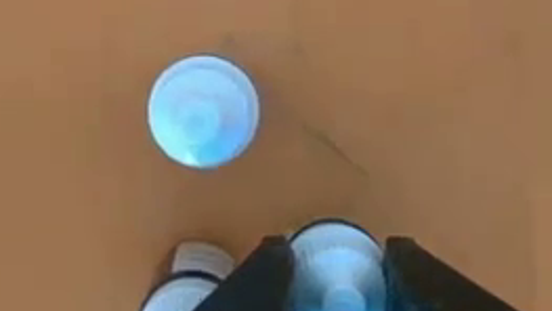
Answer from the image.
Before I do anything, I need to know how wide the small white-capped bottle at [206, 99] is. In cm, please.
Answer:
1.8
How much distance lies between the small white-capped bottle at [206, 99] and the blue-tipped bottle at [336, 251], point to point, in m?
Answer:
0.031
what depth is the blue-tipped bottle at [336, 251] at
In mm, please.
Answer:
106
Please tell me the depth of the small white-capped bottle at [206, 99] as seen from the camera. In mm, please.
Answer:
106
